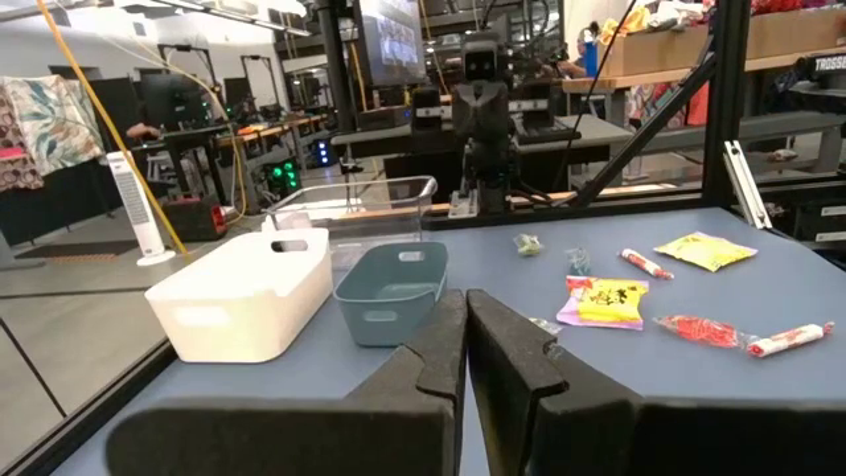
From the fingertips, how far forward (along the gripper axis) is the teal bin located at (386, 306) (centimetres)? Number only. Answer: 26.3
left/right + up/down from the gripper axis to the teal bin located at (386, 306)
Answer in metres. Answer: 0.048 left; 0.139 down
